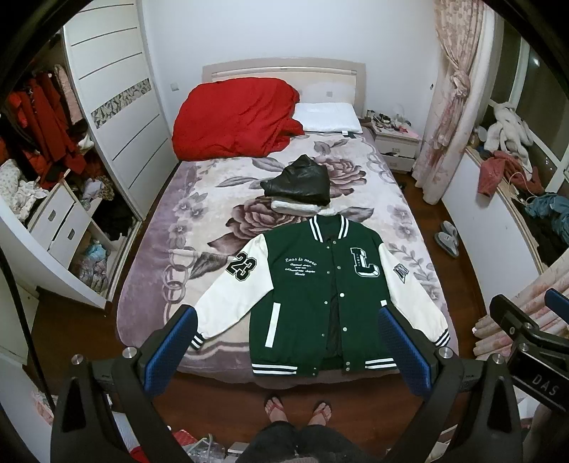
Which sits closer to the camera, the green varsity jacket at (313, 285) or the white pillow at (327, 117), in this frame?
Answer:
The green varsity jacket.
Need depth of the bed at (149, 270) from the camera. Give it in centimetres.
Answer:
80.8 centimetres.
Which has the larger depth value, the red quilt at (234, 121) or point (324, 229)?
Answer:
The red quilt at (234, 121).
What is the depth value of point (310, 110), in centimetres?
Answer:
142.4 centimetres.
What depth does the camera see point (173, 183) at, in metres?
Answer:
1.130 metres.
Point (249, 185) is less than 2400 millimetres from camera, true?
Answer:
Yes.
